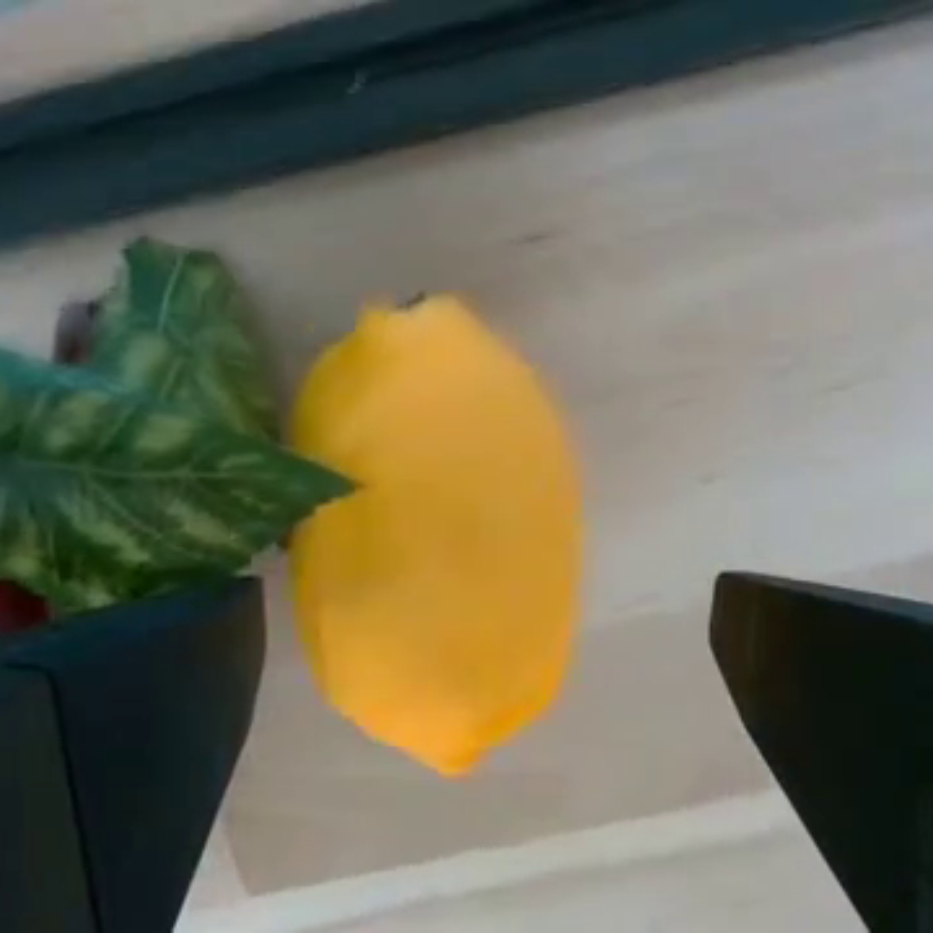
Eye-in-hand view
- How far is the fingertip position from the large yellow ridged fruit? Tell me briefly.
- I'd put it at 1.5cm.
